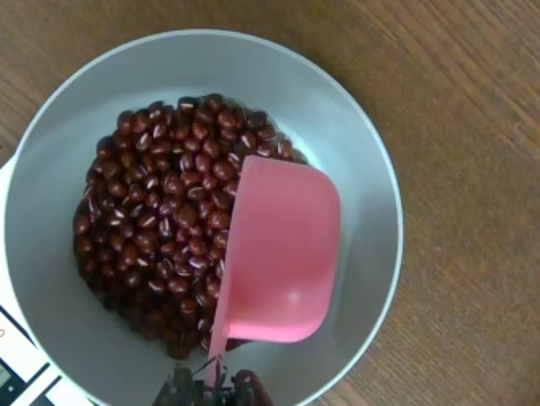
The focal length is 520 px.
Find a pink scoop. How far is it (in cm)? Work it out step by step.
Position in the image: (285, 219)
Edge pixels: (267, 341), (297, 164)
Size in the image = √((297 − 267)² + (341 − 164)²) = 180 px
Real size ≈ 4.3 cm
Distance from the camera = focal length × real size ÷ size in the image = 520 × 4.3 ÷ 180 = 12.4 cm
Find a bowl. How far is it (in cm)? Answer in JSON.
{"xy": [182, 63], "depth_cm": 17.0}
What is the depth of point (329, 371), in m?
0.16
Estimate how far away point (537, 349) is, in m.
0.24
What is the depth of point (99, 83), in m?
0.16
